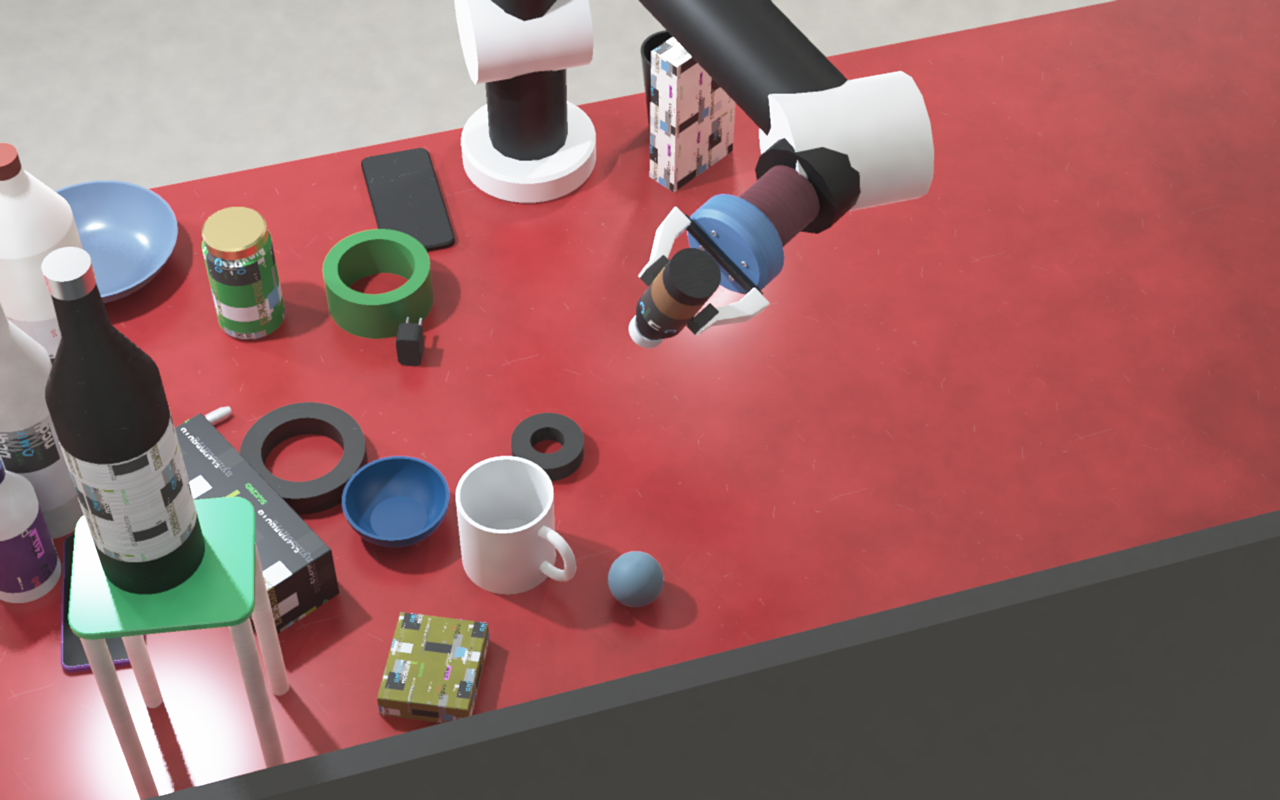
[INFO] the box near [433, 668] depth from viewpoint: 1.65m
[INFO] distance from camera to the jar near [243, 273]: 1.86m
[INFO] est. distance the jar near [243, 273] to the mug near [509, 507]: 0.34m
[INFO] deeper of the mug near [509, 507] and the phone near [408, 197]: the phone
